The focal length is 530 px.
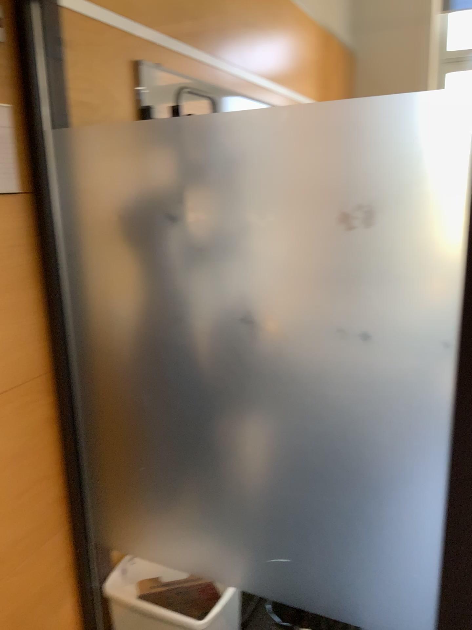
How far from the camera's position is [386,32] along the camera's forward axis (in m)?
4.36

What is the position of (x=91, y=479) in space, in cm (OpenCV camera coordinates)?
(-45, 54, 165)

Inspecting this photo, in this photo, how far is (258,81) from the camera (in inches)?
103

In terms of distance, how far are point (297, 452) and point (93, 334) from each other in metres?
0.64

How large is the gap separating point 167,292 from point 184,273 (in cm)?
10

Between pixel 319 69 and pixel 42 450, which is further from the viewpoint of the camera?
pixel 319 69

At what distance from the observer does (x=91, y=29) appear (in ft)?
5.29

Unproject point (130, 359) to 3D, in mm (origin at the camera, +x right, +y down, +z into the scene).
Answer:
(-293, 143, 1474)

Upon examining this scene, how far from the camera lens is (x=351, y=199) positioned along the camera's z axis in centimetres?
110

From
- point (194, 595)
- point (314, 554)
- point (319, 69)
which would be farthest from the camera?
point (319, 69)

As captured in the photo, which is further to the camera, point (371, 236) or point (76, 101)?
point (76, 101)

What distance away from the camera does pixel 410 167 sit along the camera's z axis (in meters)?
1.04

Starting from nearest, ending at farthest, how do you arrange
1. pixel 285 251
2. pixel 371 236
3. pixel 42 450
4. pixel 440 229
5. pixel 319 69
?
1. pixel 440 229
2. pixel 371 236
3. pixel 285 251
4. pixel 42 450
5. pixel 319 69

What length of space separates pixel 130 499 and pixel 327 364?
780mm

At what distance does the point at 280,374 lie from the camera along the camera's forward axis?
125 centimetres

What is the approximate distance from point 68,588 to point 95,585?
126 millimetres

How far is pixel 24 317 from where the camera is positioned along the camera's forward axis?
1.44 m

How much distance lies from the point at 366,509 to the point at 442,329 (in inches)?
18.7

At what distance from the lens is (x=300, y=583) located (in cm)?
134

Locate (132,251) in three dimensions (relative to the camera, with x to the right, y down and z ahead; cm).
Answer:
(-28, -15, 142)

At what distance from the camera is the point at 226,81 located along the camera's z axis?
2332mm

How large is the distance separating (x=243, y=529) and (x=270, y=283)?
68 centimetres

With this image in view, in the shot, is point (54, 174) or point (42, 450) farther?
point (42, 450)
